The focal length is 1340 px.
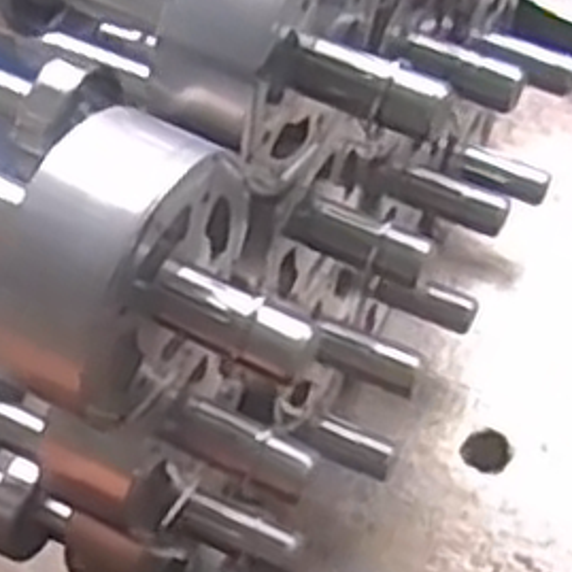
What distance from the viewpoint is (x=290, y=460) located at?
10.51 inches

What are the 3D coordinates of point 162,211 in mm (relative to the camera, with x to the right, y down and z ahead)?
(-20, -12, 213)

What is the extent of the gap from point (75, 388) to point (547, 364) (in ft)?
0.79

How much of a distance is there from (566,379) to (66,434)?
20.9 cm

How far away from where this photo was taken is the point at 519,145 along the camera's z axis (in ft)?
1.53

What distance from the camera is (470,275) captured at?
44.5cm

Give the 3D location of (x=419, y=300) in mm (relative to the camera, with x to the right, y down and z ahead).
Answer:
(39, 4, 398)

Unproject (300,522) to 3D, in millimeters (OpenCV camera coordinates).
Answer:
(4, 69, 402)

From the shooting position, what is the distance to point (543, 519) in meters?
0.40

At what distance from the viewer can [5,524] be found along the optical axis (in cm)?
37.7

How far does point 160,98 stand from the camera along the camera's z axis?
0.791 ft

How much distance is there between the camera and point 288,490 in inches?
10.54

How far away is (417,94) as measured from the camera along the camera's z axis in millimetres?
243

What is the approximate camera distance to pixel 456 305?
39.8 centimetres
